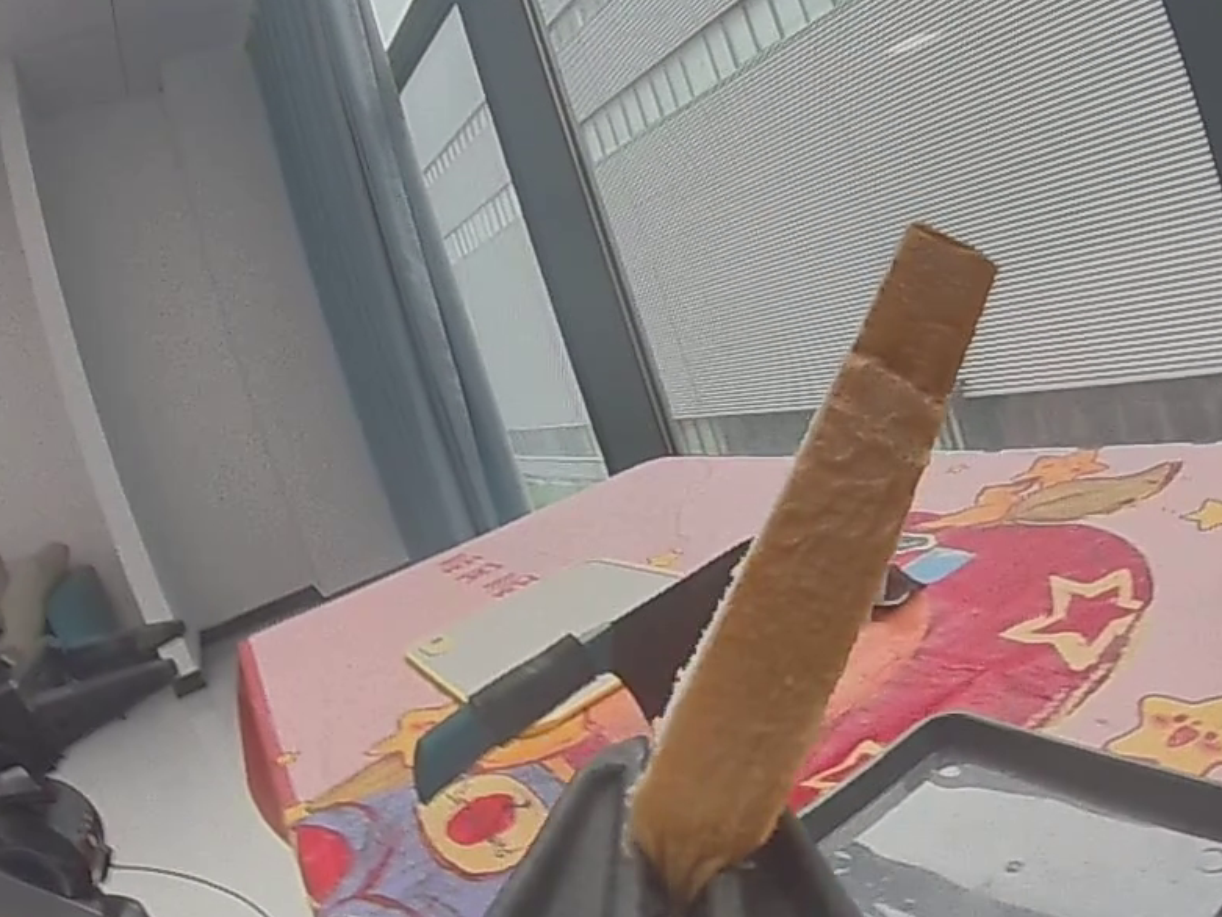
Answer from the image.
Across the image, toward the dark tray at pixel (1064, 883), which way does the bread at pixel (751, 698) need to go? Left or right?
Right.
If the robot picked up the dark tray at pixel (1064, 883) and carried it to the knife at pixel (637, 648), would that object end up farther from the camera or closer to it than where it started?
Farther.
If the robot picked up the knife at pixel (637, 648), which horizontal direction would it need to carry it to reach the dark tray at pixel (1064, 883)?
Right.
